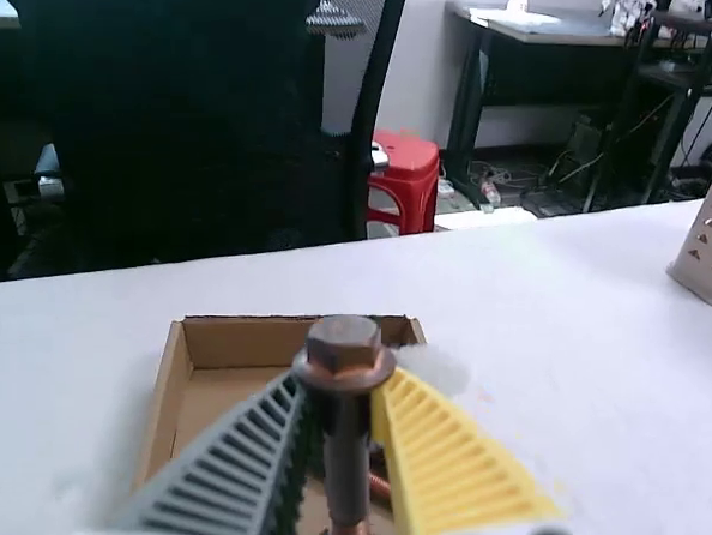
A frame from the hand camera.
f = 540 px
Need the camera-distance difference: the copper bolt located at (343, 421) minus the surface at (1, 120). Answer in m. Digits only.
-1.38

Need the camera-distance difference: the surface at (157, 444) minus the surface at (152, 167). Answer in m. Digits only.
-0.47

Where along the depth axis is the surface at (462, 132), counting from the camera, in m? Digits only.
2.32

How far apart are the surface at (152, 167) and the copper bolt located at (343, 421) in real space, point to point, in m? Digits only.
0.71

